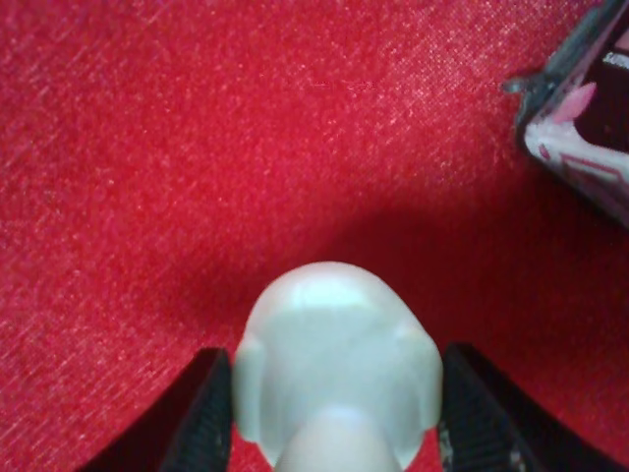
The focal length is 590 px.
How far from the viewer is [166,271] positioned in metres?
0.131

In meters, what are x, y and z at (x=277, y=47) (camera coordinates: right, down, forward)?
(-0.008, -0.038, 0.119)

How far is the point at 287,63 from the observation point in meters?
0.120

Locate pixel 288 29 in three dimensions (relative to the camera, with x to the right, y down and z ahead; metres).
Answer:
(-0.006, -0.042, 0.119)

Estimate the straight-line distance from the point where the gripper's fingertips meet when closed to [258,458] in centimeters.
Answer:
3.8

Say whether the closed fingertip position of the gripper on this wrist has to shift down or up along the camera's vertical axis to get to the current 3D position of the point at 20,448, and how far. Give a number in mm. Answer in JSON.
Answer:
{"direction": "down", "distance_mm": 20}

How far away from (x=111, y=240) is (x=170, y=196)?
0.053ft

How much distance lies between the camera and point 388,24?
0.393 ft

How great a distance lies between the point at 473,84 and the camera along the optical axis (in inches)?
4.89

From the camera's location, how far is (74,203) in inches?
4.95

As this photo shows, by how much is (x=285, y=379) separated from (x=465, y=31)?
0.077 metres

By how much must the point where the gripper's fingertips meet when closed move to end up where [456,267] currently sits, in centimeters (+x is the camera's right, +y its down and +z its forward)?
(2.8, -2.4, 1.2)

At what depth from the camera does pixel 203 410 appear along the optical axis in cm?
9.6

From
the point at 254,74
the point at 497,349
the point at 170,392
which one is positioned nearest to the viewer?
the point at 170,392

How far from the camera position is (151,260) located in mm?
130

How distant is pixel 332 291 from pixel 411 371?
2.1 cm

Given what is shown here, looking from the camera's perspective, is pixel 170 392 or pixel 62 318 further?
pixel 62 318

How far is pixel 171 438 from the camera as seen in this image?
87mm

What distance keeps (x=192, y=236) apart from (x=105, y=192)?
2.0 centimetres

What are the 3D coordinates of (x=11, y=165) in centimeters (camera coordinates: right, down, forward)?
(-6.3, -1.5, 12.3)

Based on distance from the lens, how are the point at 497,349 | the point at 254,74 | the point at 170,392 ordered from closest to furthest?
1. the point at 170,392
2. the point at 254,74
3. the point at 497,349

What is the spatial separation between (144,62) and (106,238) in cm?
3.8

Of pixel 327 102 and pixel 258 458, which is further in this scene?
pixel 258 458

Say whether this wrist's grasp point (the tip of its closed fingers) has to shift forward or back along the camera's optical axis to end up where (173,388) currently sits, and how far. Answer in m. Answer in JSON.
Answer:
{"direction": "back", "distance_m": 0.023}

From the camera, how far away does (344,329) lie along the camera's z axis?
0.362 ft

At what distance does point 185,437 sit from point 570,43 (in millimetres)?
104
